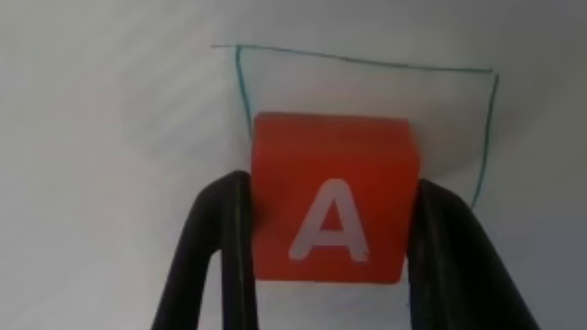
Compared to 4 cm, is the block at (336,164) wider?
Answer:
no
